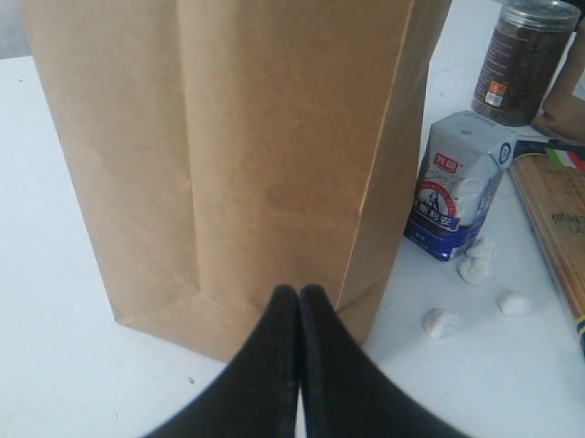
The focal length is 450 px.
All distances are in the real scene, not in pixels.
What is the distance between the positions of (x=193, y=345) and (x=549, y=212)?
286 millimetres

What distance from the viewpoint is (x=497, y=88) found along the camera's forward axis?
505 mm

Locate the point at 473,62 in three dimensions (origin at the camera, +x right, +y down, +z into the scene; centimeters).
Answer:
(27.1, -20.2, 67.2)

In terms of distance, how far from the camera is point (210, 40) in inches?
5.73

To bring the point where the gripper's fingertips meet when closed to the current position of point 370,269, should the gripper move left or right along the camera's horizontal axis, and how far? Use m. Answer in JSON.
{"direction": "right", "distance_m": 0.039}

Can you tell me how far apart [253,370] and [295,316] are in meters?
0.021

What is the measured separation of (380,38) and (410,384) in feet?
0.674

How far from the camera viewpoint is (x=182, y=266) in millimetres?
223

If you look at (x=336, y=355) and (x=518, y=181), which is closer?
(x=336, y=355)

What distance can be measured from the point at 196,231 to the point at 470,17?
2.743 ft

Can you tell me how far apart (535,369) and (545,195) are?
0.518ft

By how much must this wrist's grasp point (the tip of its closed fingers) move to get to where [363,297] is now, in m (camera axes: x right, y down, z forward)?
(0.037, 0.021, 0.124)

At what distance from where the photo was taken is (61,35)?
0.161 meters

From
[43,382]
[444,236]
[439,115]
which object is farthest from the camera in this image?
[439,115]

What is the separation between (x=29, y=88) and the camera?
0.540 m

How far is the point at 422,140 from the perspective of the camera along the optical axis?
487mm

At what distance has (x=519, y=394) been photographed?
0.847ft

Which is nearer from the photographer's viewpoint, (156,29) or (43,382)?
(156,29)

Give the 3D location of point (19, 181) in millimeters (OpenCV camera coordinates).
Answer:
(-236, -15, 396)

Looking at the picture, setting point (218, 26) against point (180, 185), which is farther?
point (180, 185)

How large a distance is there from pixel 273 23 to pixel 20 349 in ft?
0.809

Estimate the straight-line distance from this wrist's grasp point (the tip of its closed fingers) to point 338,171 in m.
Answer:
0.060

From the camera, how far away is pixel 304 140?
6.15 inches

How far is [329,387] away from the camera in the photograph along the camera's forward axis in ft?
0.235

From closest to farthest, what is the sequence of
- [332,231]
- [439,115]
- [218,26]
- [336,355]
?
[336,355] → [218,26] → [332,231] → [439,115]

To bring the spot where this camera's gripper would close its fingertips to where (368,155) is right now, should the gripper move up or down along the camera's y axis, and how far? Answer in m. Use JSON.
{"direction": "up", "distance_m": 0.047}

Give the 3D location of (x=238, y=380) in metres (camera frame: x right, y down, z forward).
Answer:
(-0.009, 0.030, 0.074)
